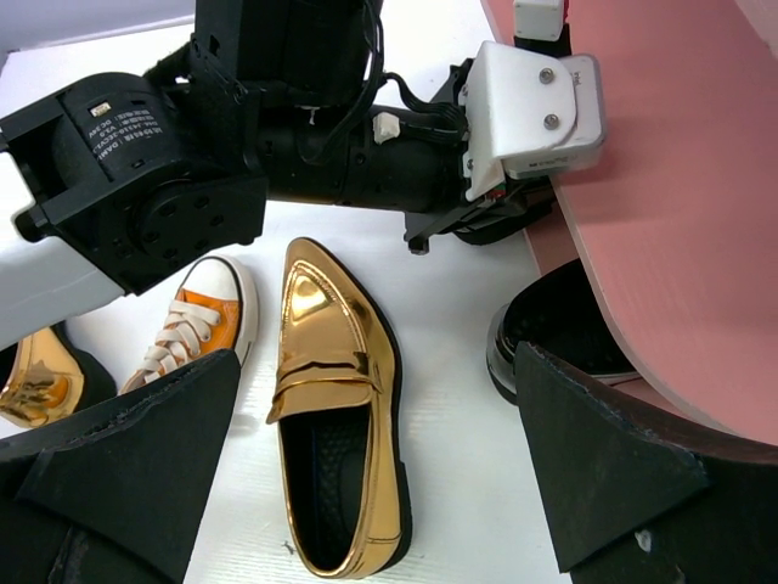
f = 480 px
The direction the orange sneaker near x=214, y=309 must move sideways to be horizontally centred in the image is right.
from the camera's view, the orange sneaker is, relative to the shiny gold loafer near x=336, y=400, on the left.
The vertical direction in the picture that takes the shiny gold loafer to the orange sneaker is up.
